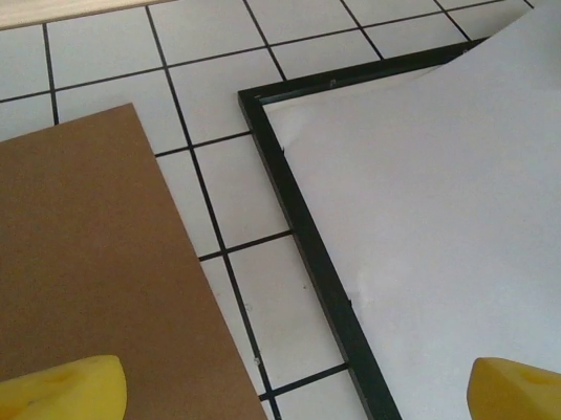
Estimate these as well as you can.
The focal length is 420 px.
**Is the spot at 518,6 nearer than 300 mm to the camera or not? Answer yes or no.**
No

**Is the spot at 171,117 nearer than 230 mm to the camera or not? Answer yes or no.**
No

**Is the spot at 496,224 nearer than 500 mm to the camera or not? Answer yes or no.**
Yes

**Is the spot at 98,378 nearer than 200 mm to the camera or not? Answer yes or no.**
Yes

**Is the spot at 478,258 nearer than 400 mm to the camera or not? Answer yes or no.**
Yes

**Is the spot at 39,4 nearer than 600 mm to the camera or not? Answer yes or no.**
Yes

